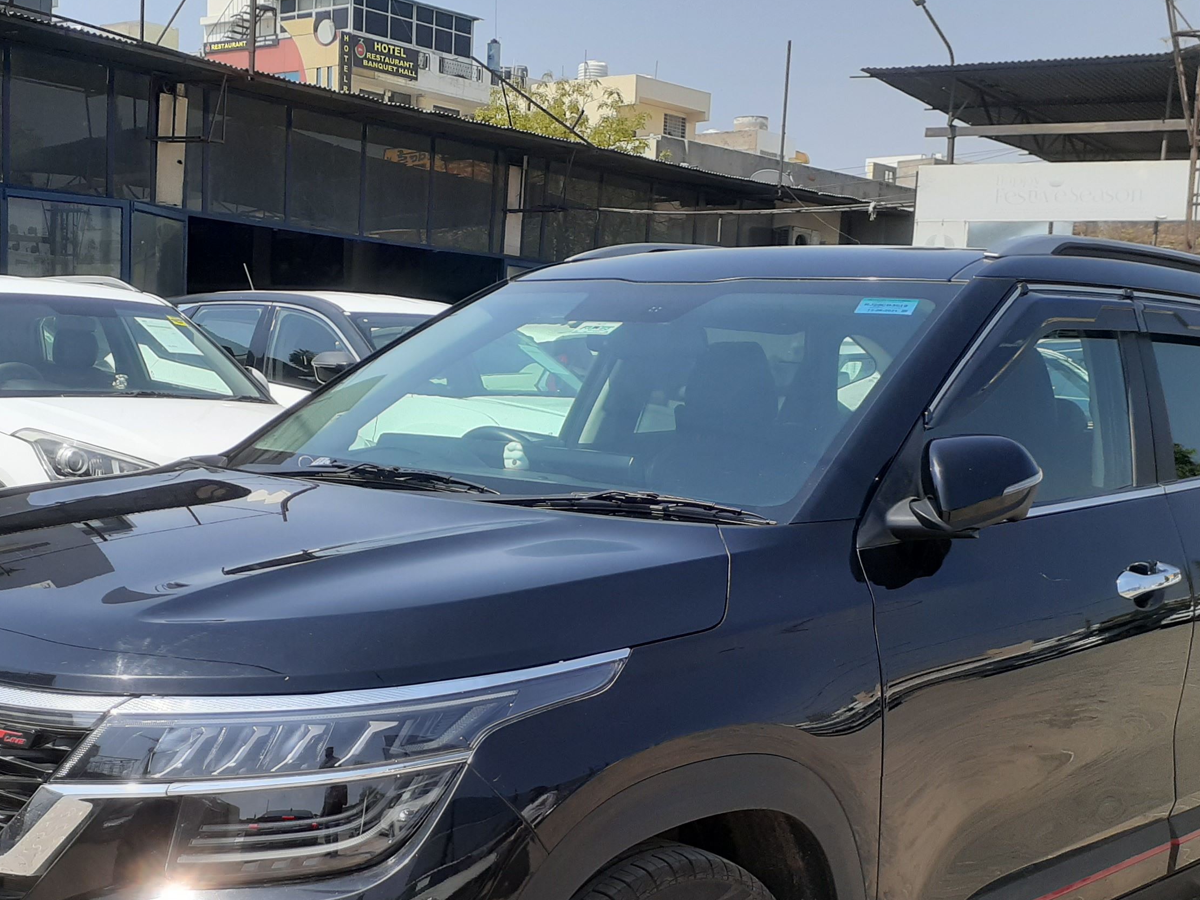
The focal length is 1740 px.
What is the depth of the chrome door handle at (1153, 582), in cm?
331.6
